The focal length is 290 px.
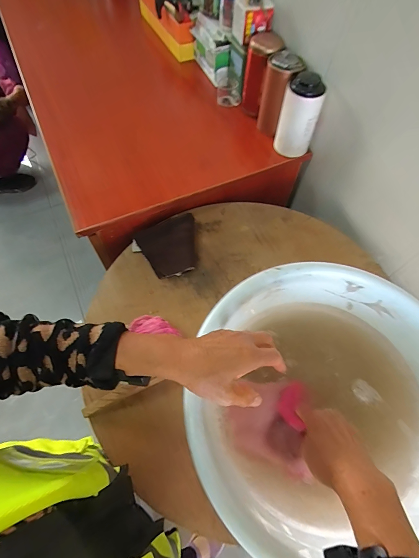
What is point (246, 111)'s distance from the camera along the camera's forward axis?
81.5cm

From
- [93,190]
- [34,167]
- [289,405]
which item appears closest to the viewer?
[289,405]

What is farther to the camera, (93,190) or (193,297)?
(93,190)

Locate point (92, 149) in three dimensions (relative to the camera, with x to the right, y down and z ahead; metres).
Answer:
(-0.480, -0.528, 1.204)

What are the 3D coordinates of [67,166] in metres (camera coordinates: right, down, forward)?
(-0.570, -0.450, 1.180)

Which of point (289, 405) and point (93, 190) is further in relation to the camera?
point (93, 190)

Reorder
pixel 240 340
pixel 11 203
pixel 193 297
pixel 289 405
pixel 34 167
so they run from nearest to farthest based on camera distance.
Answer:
pixel 240 340 < pixel 289 405 < pixel 193 297 < pixel 11 203 < pixel 34 167

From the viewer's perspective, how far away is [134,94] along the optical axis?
3.325ft

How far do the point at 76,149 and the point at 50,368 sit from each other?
1129 mm

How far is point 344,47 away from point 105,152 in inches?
37.11

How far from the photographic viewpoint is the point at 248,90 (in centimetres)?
78.2

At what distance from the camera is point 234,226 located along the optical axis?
0.673m

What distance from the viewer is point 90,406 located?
49.3 cm

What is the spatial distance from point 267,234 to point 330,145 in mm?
260

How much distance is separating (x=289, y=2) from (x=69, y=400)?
1455 mm

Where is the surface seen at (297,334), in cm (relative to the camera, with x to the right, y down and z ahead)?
(15.1, 9.6, 50.6)

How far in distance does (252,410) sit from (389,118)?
2.057 ft

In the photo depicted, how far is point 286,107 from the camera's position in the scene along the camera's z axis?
2.169 feet

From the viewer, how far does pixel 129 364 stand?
29.4 centimetres

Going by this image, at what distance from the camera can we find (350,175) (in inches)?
27.30

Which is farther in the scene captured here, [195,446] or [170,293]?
[170,293]

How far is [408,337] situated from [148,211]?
0.548m

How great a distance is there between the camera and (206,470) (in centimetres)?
35.2
